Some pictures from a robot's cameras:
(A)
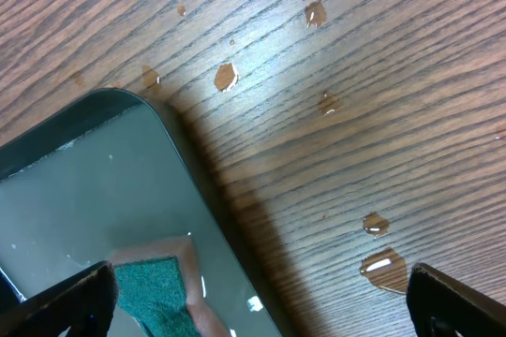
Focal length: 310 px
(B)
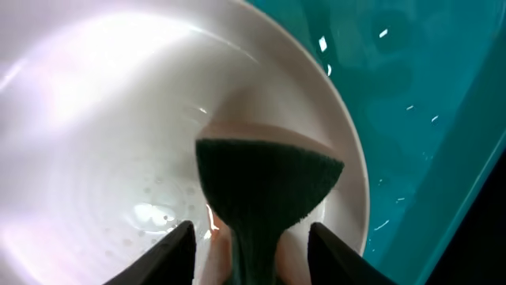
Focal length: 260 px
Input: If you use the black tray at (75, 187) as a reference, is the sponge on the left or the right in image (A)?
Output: right
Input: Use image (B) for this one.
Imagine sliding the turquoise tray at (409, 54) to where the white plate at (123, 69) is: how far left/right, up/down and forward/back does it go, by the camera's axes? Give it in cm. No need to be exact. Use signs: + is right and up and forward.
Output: -12, -1, +0
